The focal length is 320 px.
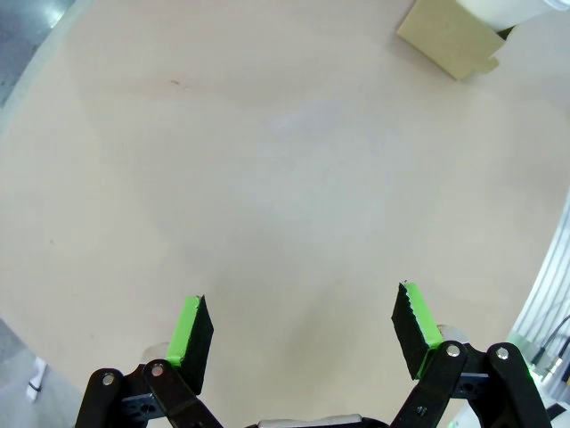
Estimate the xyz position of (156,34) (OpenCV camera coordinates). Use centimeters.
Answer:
(-13.2, -18.9, 27.6)

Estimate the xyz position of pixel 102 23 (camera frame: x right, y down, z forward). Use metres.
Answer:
(-0.203, -0.218, 0.273)

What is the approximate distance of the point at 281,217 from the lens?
0.277 m

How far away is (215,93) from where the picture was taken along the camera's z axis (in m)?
0.277

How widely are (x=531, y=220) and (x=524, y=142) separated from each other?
8.9 centimetres

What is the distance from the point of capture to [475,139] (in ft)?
0.940

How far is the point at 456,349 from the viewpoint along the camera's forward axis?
0.090 meters

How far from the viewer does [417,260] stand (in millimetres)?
281

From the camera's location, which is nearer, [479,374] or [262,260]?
[479,374]

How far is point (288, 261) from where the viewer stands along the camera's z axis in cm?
27.6

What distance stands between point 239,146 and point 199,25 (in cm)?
13.9

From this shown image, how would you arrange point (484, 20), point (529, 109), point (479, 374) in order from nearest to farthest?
point (479, 374) < point (484, 20) < point (529, 109)

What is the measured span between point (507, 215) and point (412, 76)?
176 millimetres

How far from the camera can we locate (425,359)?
0.320 ft

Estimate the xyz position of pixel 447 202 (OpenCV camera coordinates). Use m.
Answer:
(0.156, -0.015, 0.284)

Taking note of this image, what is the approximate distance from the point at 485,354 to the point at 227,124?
10.19 inches

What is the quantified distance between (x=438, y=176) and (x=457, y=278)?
10.2 centimetres

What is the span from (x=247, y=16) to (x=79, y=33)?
197 mm

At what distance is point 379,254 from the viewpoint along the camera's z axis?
280 mm

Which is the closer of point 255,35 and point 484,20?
point 484,20

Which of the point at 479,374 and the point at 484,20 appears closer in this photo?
the point at 479,374

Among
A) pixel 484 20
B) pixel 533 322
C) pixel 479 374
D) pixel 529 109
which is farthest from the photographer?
pixel 533 322

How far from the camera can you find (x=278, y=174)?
27.8 centimetres
